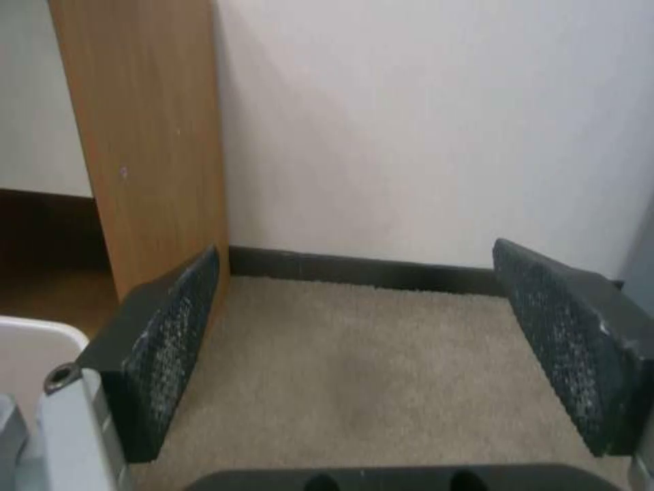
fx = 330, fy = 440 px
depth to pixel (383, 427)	0.517 m.
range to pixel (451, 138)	0.627 m.
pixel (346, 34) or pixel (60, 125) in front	Pixel (60, 125).
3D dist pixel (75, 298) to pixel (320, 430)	0.440 m.
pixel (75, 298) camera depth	0.549 m.
